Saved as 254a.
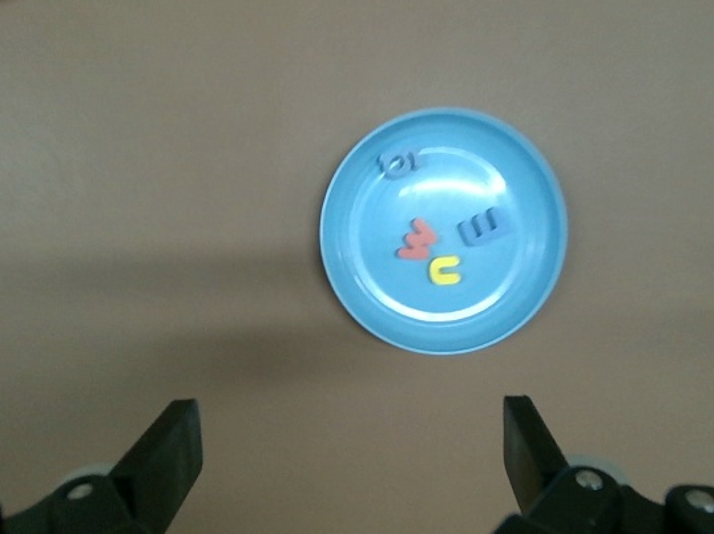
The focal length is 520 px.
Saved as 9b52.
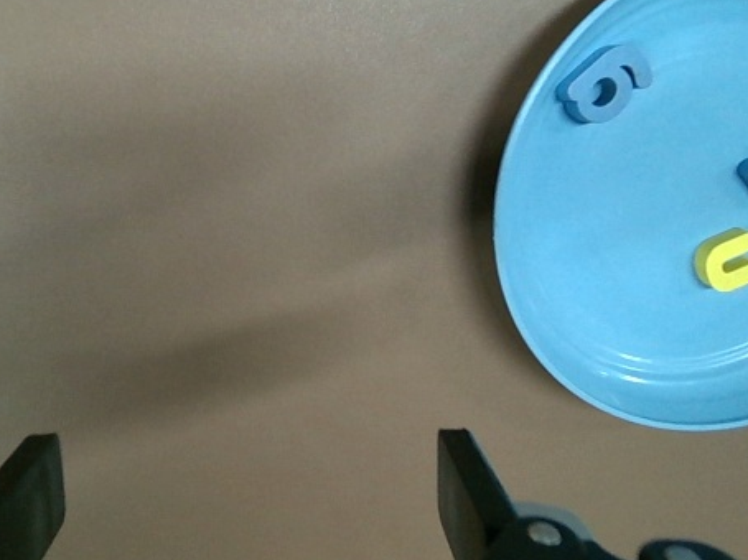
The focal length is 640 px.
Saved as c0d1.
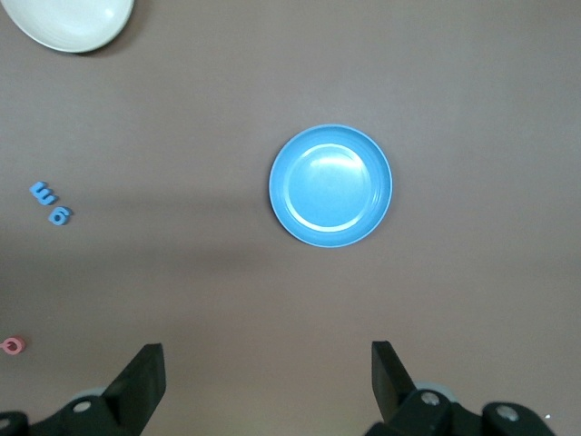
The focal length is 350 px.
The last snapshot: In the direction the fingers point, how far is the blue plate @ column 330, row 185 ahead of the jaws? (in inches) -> 16.9 inches.
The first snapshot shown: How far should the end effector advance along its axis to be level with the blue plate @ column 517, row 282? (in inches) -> 10.3 inches.
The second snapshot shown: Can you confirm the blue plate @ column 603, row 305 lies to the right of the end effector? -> Yes.
